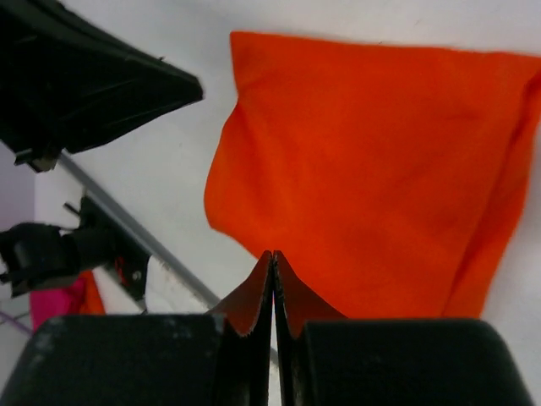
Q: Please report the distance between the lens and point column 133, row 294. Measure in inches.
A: 20.2 inches
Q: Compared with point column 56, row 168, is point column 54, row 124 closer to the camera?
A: yes
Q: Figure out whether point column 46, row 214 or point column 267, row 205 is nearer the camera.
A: point column 267, row 205
